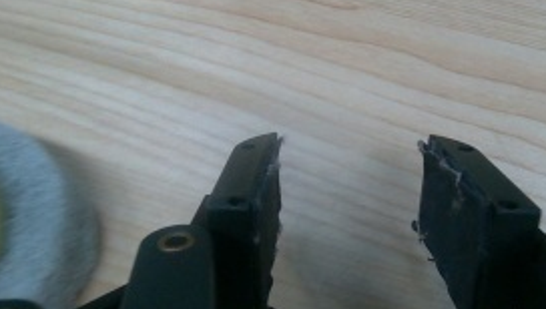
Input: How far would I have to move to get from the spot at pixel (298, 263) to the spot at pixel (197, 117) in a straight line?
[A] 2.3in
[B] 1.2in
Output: [A] 2.3in
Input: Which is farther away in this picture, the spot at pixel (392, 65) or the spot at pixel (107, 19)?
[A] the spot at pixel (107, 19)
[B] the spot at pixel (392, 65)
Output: [A] the spot at pixel (107, 19)
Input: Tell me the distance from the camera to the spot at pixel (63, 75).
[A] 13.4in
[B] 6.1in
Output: [B] 6.1in
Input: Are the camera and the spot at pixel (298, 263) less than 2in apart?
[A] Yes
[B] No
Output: [B] No
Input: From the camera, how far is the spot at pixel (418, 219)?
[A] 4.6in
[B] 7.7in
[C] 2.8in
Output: [A] 4.6in
